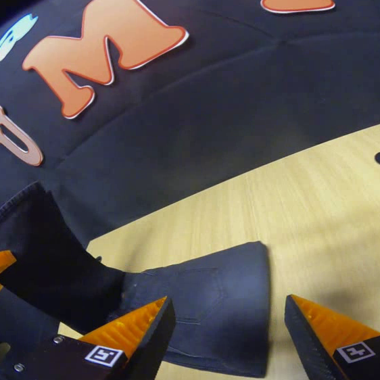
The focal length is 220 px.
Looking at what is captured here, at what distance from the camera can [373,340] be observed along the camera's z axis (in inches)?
1.75

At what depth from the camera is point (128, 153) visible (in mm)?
536

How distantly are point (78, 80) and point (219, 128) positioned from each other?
1.180 feet

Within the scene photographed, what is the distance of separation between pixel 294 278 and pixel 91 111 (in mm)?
556

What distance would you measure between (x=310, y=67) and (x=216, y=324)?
0.528 metres

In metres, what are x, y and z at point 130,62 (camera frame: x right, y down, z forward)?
(-0.132, -0.295, 0.359)

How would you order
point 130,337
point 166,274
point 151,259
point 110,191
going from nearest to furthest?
point 130,337, point 166,274, point 151,259, point 110,191

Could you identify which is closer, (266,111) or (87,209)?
(266,111)

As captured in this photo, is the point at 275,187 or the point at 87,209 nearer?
the point at 275,187

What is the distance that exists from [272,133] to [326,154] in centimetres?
13.4

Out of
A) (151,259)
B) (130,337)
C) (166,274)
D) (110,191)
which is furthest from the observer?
(110,191)

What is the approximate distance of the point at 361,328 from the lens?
0.202ft

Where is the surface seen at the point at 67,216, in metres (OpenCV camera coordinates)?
(-0.512, 0.108, 0.789)

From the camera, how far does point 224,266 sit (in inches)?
11.37

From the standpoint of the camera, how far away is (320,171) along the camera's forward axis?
38.1cm

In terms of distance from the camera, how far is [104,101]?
1.412ft

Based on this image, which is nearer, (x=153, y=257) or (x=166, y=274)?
(x=166, y=274)

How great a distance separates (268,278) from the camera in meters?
0.251

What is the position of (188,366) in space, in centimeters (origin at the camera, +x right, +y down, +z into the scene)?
(-1.6, 26.6, 20.1)

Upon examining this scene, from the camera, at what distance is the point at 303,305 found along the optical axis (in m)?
0.105

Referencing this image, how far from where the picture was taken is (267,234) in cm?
34.6

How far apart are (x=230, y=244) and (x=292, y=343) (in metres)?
0.231

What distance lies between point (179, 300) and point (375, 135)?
0.552 m
